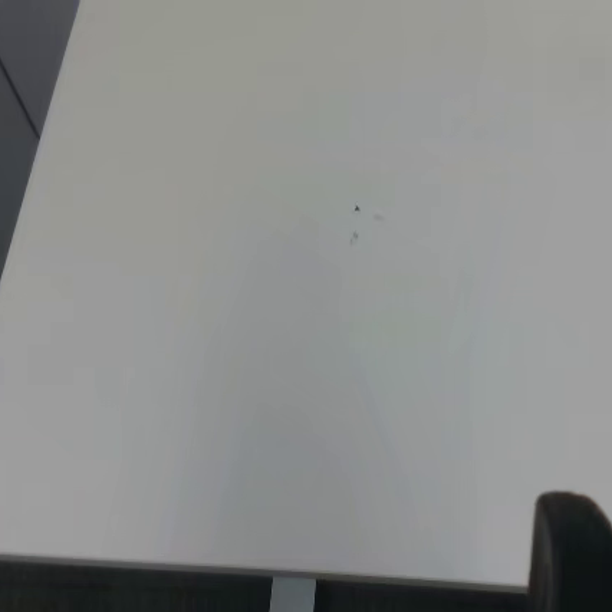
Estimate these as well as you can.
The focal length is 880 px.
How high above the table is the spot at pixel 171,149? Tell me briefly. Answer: Its height is 0.0 inches.
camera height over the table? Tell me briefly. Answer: It's 17.8 inches up.
